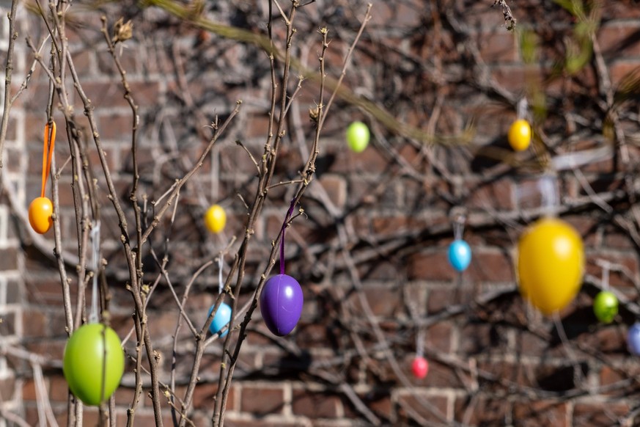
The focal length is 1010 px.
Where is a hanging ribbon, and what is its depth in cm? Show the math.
Location: (95, 270)
Endpoints: (93, 323), (97, 221)
Span in pixels = sqrt((97 - 93)^2 + (323 - 221)^2) = 102 px
True span ≈ 8.7 cm
Depth = focal length * true span / span in pixels = 1010 * 8.7 / 102 = 86.1 cm
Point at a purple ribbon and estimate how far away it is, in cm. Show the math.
Location: (283, 235)
Endpoints: (280, 273), (293, 197)
Span in pixels = sqrt((293 - 280)^2 + (273 - 197)^2) = 77 px
True span ≈ 6.6 cm
Depth = focal length * true span / span in pixels = 1010 * 6.6 / 77 = 86.6 cm
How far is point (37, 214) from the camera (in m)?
0.977
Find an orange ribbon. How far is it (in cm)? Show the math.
Location: (48, 152)
Endpoints: (42, 196), (52, 120)
Span in pixels = sqrt((52 - 42)^2 + (196 - 120)^2) = 77 px
True span ≈ 7.0 cm
Depth = focal length * true span / span in pixels = 1010 * 7.0 / 77 = 91.8 cm
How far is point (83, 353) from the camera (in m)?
0.784
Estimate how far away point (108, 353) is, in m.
0.788
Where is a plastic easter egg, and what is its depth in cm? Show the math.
Location: (550, 264)
Endpoints: (548, 314), (551, 218)
Span in pixels = sqrt((551 - 548)^2 + (314 - 218)^2) = 96 px
True span ≈ 6.9 cm
Depth = focal length * true span / span in pixels = 1010 * 6.9 / 96 = 72.6 cm
